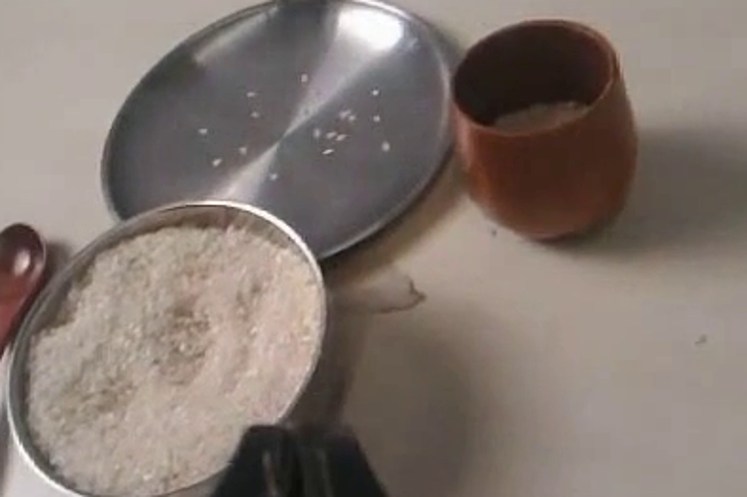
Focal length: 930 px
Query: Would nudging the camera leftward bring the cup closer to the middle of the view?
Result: No.
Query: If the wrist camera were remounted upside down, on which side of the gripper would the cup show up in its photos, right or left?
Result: Left.
